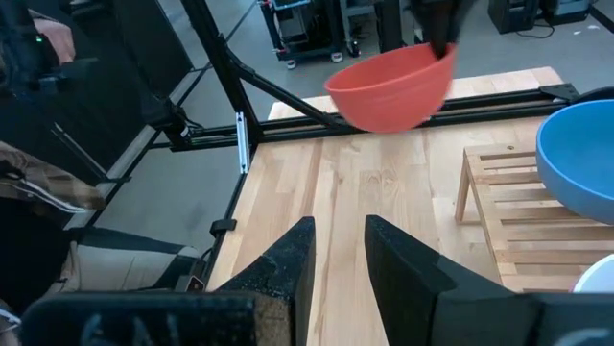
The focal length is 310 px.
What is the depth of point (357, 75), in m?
0.41
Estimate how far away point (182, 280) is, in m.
0.54
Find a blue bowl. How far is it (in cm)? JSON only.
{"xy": [574, 155], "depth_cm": 35.9}
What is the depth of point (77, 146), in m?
2.26
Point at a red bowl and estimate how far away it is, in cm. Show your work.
Position in the image: (389, 90)
Edges: (339, 110), (452, 72)
Apparent size = √((452 − 339)² + (110 − 72)²) = 119 px
Physical size ≈ 12.4 cm
Distance from the camera = focal length × physical size ÷ apparent size = 310 × 12.4 ÷ 119 = 32.3 cm
